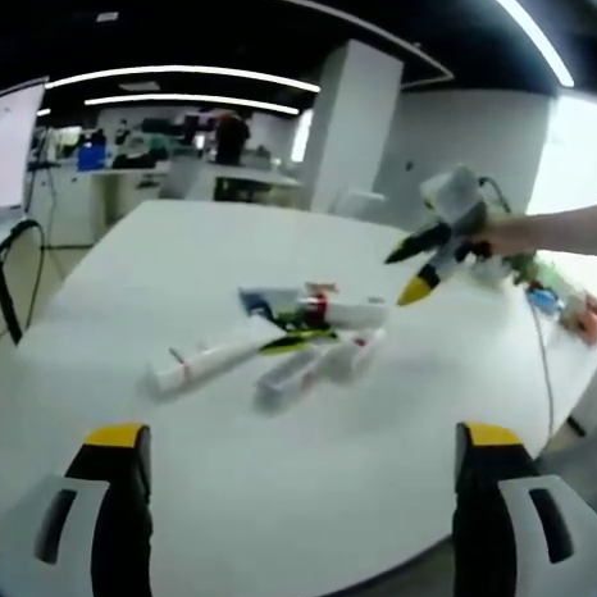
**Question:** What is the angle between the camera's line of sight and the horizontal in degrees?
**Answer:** Around 29°

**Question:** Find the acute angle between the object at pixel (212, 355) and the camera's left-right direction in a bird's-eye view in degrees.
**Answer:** Around 50°

